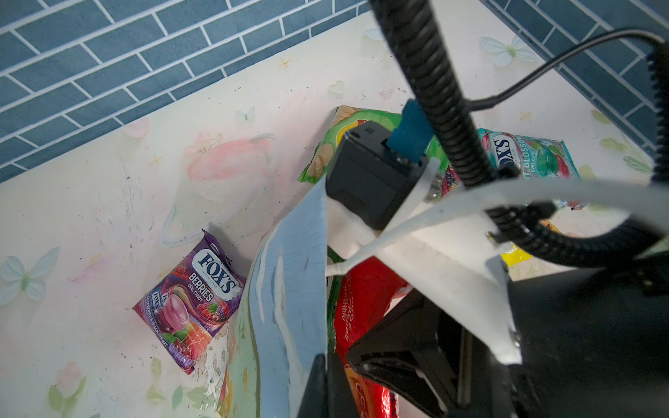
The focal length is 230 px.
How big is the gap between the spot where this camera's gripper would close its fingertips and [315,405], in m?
0.029

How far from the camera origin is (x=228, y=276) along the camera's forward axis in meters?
0.361

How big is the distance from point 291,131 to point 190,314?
1.119ft

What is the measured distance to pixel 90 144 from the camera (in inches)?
19.06

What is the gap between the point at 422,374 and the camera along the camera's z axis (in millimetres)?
114

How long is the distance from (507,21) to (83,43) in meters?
0.814

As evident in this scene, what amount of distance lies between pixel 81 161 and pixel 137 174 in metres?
0.134

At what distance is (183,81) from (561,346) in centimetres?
65.9

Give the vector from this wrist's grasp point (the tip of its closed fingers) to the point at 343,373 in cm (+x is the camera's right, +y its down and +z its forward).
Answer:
(0.6, -0.2, -1.5)

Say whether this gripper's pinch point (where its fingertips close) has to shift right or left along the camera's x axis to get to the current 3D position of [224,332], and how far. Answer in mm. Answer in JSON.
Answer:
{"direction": "left", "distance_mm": 158}

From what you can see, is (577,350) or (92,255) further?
(92,255)

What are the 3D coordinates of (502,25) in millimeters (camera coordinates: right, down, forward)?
(378, -402, 504)

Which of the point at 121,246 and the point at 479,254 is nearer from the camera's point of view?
the point at 479,254

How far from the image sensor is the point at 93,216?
43.5 centimetres

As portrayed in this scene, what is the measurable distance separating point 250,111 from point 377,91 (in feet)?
0.863

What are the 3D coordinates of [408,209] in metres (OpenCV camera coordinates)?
(0.031, -0.005, 0.088)

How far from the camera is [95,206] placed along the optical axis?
441 mm

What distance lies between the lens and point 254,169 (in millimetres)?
440

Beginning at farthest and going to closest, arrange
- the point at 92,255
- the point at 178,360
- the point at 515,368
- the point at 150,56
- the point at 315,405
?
the point at 150,56, the point at 92,255, the point at 178,360, the point at 515,368, the point at 315,405

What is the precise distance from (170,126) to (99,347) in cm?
38.9

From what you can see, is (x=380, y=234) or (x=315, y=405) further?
(x=380, y=234)

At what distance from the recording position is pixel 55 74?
405 millimetres

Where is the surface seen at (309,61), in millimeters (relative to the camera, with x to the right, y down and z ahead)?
(-38, -331, 510)

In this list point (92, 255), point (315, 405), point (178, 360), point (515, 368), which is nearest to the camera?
point (315, 405)

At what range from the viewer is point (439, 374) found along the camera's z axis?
104mm

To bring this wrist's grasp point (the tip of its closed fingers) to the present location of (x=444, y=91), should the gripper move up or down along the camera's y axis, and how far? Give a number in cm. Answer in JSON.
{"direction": "up", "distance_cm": 8.2}

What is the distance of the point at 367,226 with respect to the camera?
0.315 feet
